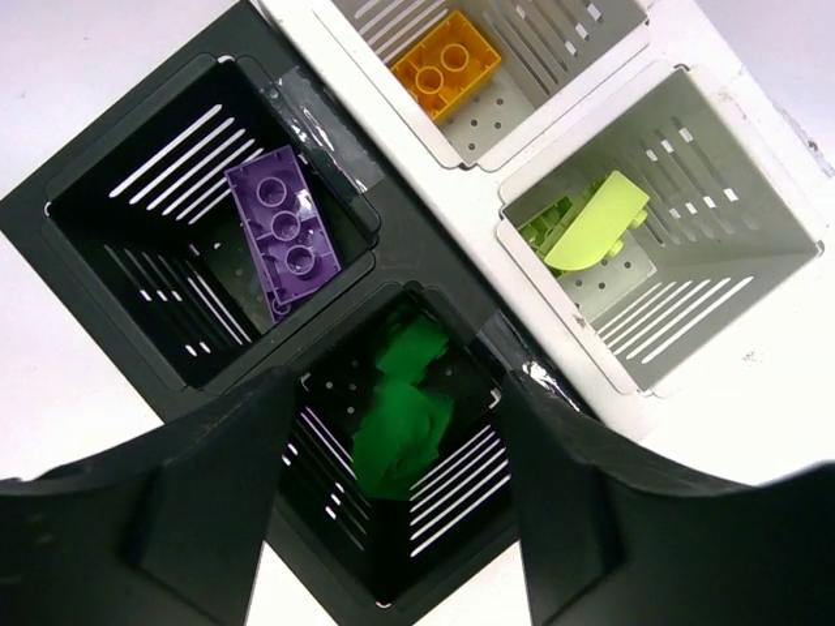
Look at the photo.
Compared with the fingertips, the purple lego at <294, 254> sits off to the side by 0.047 m left.
The approach-axis offset between the TCP and the purple lego at <294, 254> is 0.085 m.
